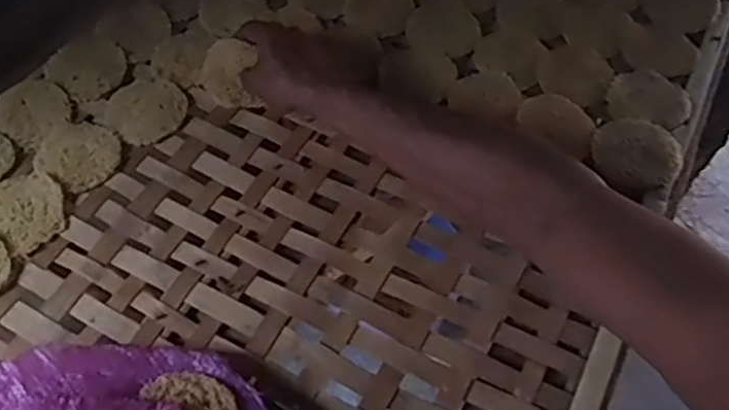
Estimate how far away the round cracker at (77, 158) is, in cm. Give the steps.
Endpoints: (48, 134), (111, 175)
Physical size ≈ 7.2 cm
Size in pixels = sqrt((111 - 48)^2 + (175 - 134)^2) = 75 px
Focal length ≈ 680 px
Depth = focal length * physical size / size in pixels = 680 * 7.2 / 75 = 65.3 cm
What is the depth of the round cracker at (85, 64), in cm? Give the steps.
Endpoints: (59, 85), (120, 47)
Physical size ≈ 7.6 cm
Size in pixels = sqrt((120 - 59)^2 + (85 - 47)^2) = 72 px
Depth = focal length * physical size / size in pixels = 680 * 7.6 / 72 = 71.8 cm
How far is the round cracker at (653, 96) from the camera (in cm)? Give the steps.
Endpoints: (606, 92), (691, 110)
Physical size ≈ 8.7 cm
Size in pixels = sqrt((691 - 606)^2 + (110 - 92)^2) = 87 px
Depth = focal length * physical size / size in pixels = 680 * 8.7 / 87 = 68.0 cm
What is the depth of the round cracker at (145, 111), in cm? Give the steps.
Endpoints: (103, 110), (188, 110)
Physical size ≈ 8.6 cm
Size in pixels = 188 - 103 = 85 px
Depth = focal length * physical size / size in pixels = 680 * 8.6 / 85 = 68.8 cm
